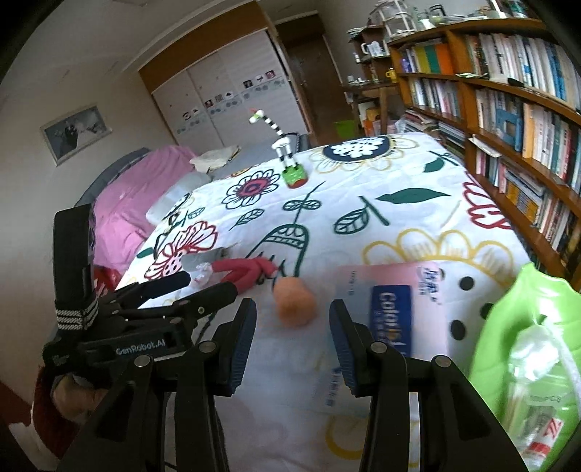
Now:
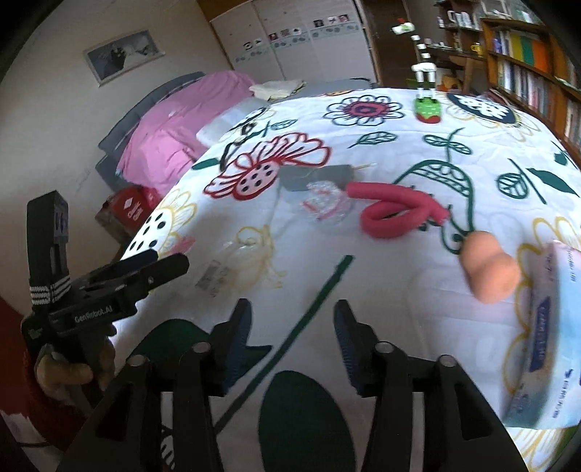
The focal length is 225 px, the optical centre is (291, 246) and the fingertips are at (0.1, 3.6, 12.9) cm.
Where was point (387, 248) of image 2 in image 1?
[235, 302]
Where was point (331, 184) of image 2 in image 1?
[208, 264]
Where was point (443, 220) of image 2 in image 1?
[275, 273]
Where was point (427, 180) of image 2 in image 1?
[273, 244]
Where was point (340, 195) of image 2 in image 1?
[212, 271]
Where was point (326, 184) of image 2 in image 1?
[205, 265]
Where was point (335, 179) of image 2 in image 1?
[210, 260]
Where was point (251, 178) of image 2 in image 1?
[171, 264]
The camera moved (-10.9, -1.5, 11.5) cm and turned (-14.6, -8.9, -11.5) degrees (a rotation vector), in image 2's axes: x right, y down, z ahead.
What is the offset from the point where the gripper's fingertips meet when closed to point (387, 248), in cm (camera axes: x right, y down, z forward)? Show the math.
Match in image 1: (235, 302)
Lens distortion: too large to triangulate
Depth: about 17.0 cm
Right of the camera: about 7.8 cm
Down from the camera: about 0.2 cm
From the fingertips = (right, down, depth) - fingertips = (7.8, 0.2, 17.0) - (0.1, 3.6, 12.9) = (7.7, -3.4, 4.1) cm
If I closed now, would that point be between the fingertips? no
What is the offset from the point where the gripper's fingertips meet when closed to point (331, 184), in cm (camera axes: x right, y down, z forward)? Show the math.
Match in image 1: (208, 264)
Lens distortion: too large to triangulate
Depth: about 21.4 cm
Right of the camera: about 4.0 cm
Down from the camera: about -6.1 cm
From the fingertips = (right, down, depth) - fingertips = (4.0, -6.1, 21.4) - (0.1, 3.6, 12.9) = (3.9, -9.7, 8.5) cm
If I closed now, would that point be between the fingertips? no
